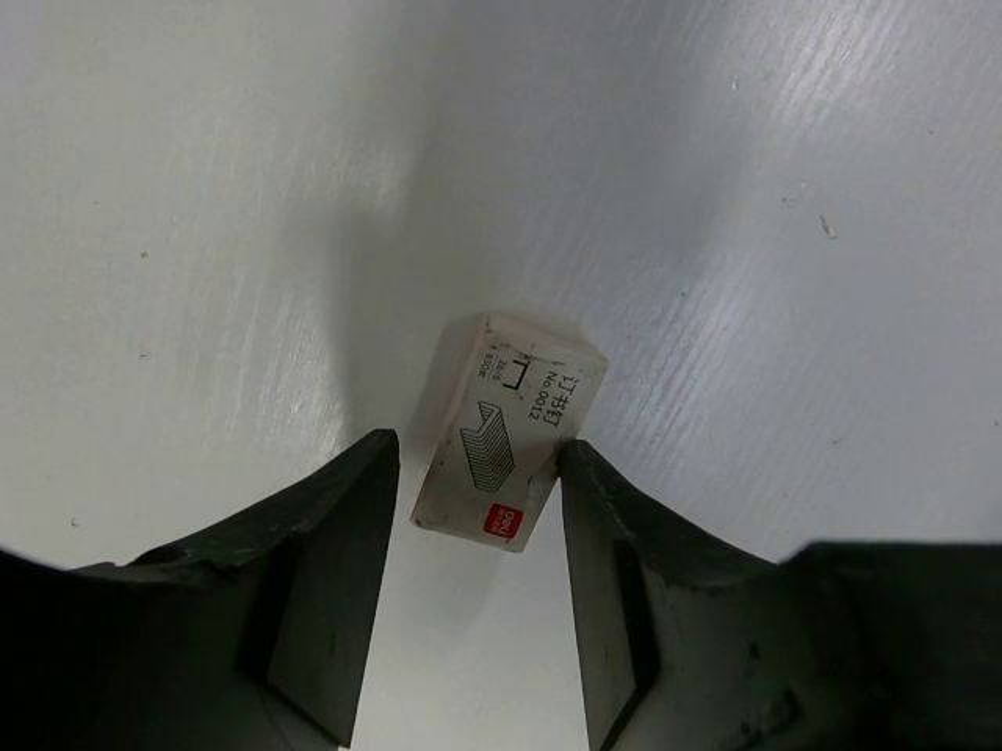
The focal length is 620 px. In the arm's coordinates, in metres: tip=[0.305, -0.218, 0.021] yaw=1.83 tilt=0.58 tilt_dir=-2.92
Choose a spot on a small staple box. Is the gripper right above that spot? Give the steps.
Small staple box: pixel (509, 431)
Spot straight below the gripper: (476, 449)
Error right in the image ≈ 0.008 m
Error up in the image ≈ 0.006 m
Image right, in the arm's axes = (cos(yaw), sin(yaw)) = (cos(1.83), sin(1.83)) = (-0.256, 0.967)
Image up, in the arm's axes = (-sin(yaw), cos(yaw)) = (-0.967, -0.256)
Move = error right × image right + error up × image up = 0.008 × (-0.256, 0.967) + 0.006 × (-0.967, -0.256) = (-0.008, 0.006) m
Goal = tip + move = (0.305, -0.218) + (-0.008, 0.006) = (0.297, -0.212) m
Length of the move = √((-0.008)² + 0.006²) = 0.010 m
Lined up (within 0.02 m)? 0.010 < 0.02, so yes
